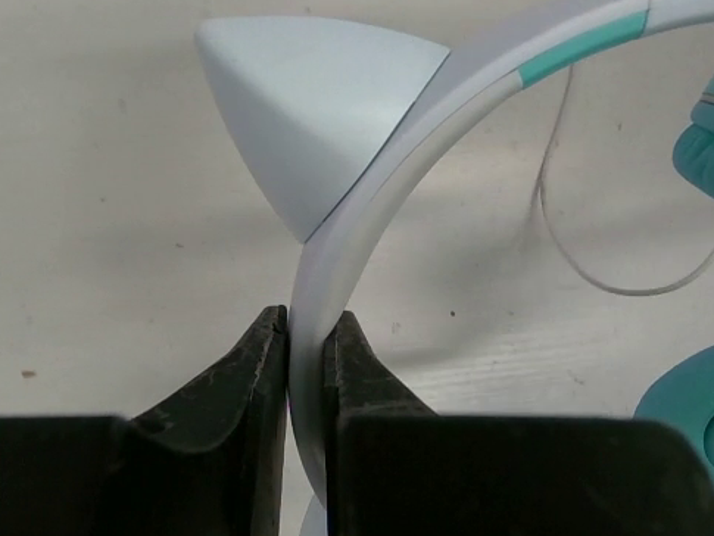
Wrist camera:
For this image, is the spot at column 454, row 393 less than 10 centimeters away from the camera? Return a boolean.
false
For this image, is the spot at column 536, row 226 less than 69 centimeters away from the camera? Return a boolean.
true
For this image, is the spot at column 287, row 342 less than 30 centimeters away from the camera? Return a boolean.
true
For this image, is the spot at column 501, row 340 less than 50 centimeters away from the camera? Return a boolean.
true
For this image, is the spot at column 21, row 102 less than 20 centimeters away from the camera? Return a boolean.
false
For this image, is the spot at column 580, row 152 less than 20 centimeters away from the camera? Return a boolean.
false
